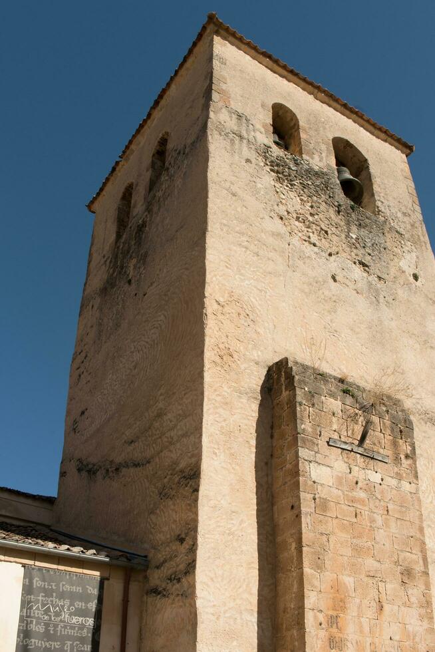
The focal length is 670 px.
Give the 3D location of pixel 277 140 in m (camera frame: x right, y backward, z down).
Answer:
(0.88, -9.70, -2.70)

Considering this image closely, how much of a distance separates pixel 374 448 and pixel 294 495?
4.06ft

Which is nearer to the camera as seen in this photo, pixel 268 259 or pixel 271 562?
pixel 271 562

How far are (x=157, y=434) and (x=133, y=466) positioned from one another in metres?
0.62

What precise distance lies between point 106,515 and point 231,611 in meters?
2.60

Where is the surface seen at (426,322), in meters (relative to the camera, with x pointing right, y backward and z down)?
(2.98, -9.52, -0.05)

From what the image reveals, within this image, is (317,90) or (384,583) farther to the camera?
(317,90)

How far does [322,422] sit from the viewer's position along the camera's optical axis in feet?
22.0

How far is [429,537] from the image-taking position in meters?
7.47

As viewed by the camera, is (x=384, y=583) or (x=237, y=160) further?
(x=237, y=160)

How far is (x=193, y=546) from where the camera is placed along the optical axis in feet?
19.2

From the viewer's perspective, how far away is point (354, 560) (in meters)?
6.17

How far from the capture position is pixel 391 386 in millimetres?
8336

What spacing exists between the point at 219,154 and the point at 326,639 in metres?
5.67

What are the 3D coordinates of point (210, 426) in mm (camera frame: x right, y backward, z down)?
(-67, -6387, 967)

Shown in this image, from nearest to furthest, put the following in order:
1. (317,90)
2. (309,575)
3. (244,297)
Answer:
(309,575) → (244,297) → (317,90)

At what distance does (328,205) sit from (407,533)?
4684mm

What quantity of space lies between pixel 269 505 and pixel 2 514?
4.90 m

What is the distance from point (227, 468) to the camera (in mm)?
6336

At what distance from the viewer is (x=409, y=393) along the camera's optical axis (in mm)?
8516

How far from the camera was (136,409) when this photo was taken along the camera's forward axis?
795 cm

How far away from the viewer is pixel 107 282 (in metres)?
10.5

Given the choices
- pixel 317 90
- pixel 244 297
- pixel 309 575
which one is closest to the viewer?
pixel 309 575
